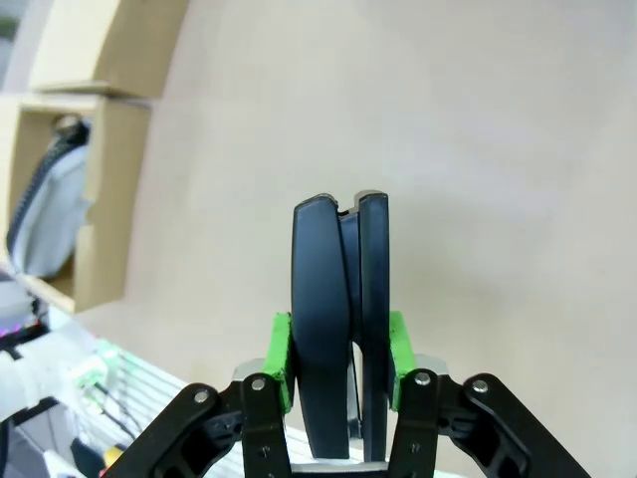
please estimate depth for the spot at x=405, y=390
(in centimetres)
about 10.2 cm

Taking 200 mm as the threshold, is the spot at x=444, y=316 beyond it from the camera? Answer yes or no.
yes

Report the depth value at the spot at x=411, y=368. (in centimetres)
about 11.1 cm

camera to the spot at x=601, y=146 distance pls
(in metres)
about 0.256 m

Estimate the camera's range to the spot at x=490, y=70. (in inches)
about 11.0 in

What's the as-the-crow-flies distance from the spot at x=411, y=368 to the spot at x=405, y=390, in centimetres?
about 1.0 cm

